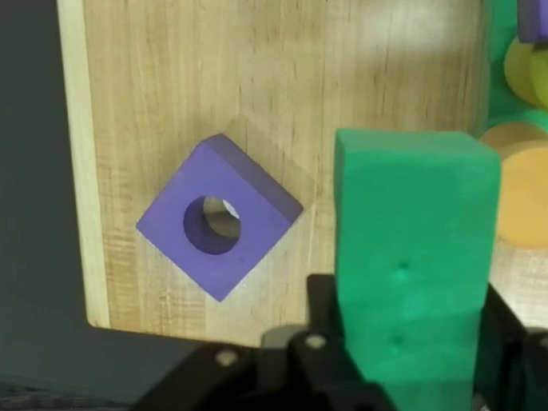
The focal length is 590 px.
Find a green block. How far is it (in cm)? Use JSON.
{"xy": [415, 176], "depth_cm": 14.0}
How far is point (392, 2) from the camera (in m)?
0.34
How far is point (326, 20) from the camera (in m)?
0.35
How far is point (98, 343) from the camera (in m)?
1.71
